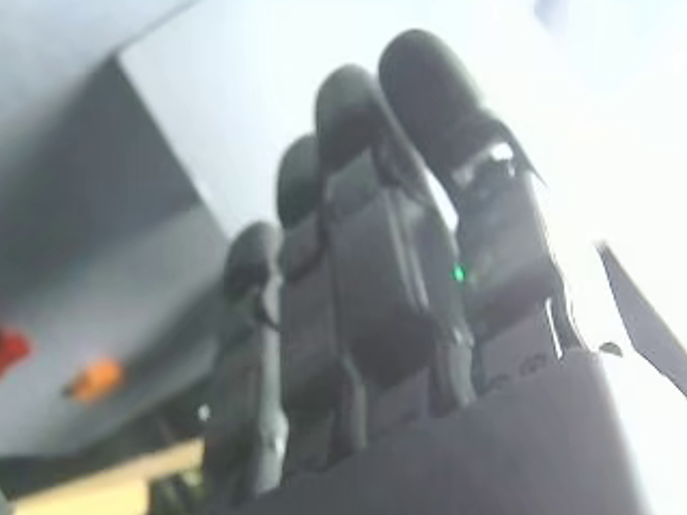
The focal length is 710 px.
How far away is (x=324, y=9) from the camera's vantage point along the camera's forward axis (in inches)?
11.64

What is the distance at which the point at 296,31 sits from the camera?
0.963ft

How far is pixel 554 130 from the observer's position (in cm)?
27.9

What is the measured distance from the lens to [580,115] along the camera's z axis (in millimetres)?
282

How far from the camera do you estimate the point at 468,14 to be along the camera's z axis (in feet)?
0.961

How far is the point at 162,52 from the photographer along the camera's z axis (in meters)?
0.295
